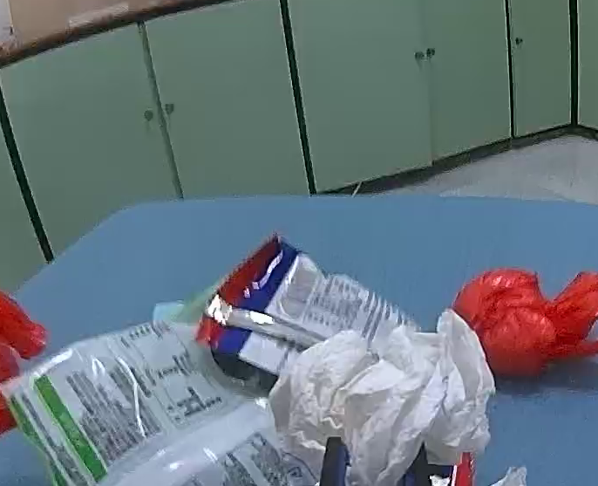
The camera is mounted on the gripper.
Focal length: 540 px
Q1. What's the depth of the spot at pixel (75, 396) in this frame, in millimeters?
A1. 191mm.

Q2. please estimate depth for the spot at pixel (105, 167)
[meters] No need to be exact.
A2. 1.50m.

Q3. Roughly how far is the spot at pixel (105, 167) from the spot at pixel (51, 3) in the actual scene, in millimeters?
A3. 582mm.

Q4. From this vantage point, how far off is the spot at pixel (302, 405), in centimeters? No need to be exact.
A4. 13cm.

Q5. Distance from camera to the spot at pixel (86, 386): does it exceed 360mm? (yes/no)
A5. No.

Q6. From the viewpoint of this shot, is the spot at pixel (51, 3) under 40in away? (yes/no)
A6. No.

